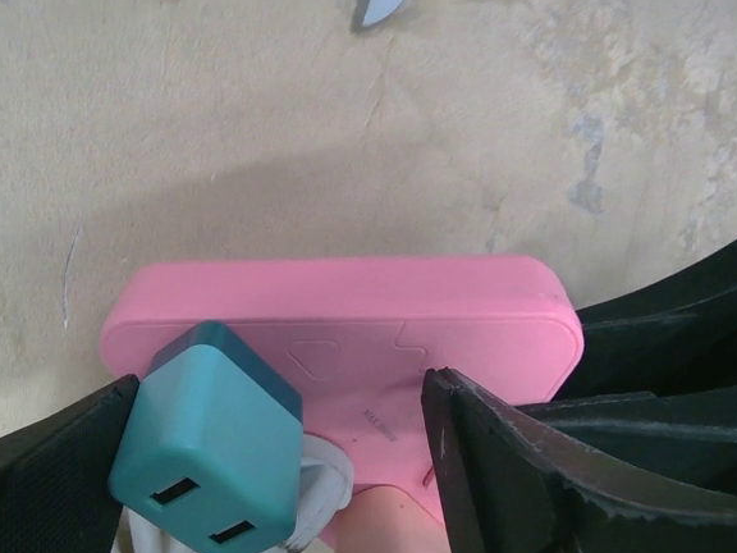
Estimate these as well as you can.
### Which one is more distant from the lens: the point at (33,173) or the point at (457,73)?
The point at (457,73).

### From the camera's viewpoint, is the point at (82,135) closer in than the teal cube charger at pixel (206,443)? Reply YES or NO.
NO.

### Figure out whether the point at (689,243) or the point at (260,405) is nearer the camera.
The point at (260,405).

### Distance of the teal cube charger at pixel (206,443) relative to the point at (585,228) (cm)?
28.6 cm.

